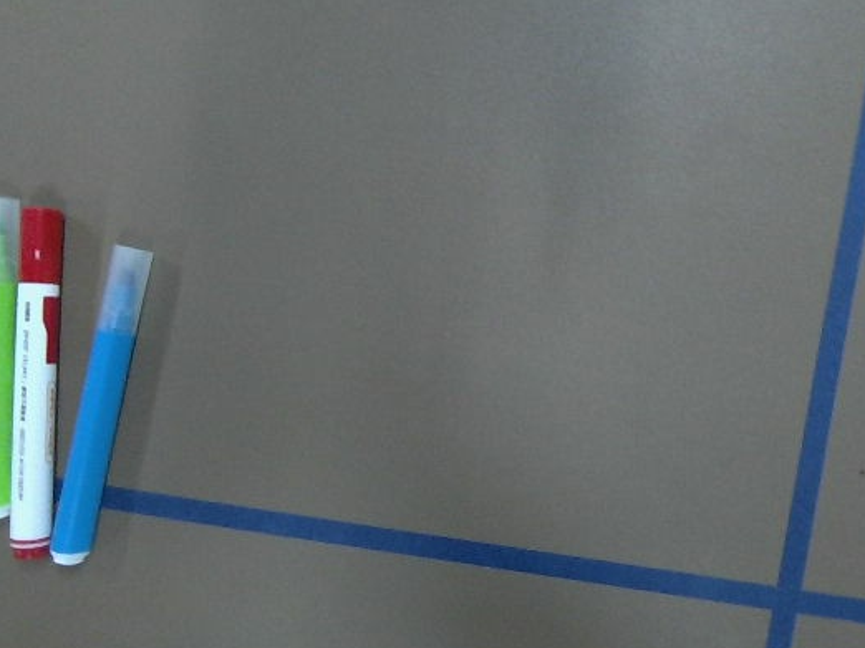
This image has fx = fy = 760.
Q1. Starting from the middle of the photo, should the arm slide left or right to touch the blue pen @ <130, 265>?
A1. left

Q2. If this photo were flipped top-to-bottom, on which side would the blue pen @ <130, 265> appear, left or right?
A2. left

